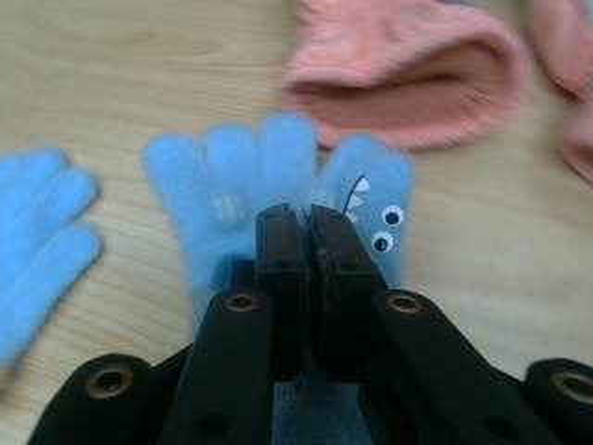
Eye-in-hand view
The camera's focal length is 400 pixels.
camera-to-point (x=267, y=303) distance	0.071 meters
point (x=88, y=167) distance to camera	0.185 meters
point (x=145, y=284) observed depth	0.157 meters
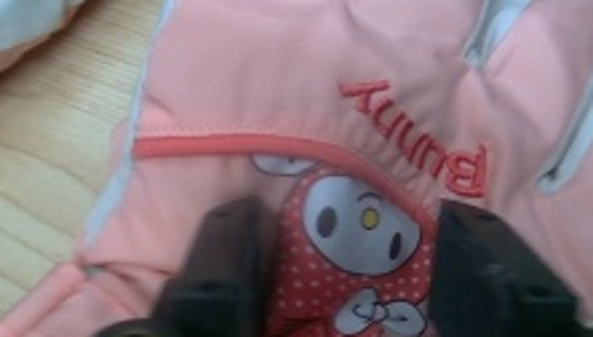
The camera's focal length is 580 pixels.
camera-to-point (x=12, y=209) distance	0.144 meters
point (x=295, y=97) distance to camera	0.111 meters
point (x=9, y=161) observed depth	0.151 meters
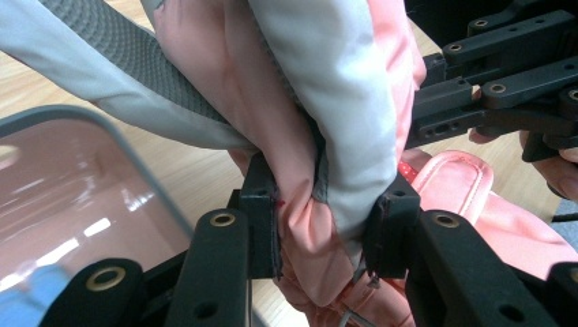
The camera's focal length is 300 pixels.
camera-to-point (x=109, y=153) distance	0.231 meters
point (x=203, y=26) distance to camera	0.081 meters
point (x=455, y=57) observed depth	0.127 meters
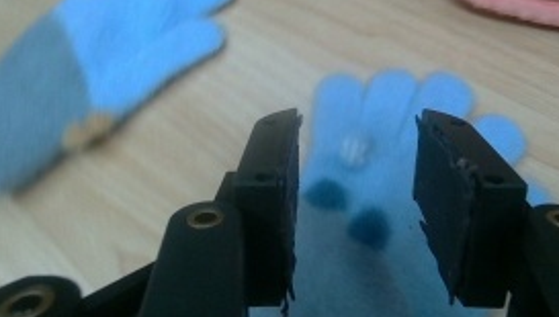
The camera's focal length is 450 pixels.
camera-to-point (x=27, y=111) distance	0.174 meters
point (x=80, y=86) distance to camera	0.179 meters
point (x=187, y=133) observed depth	0.176 meters
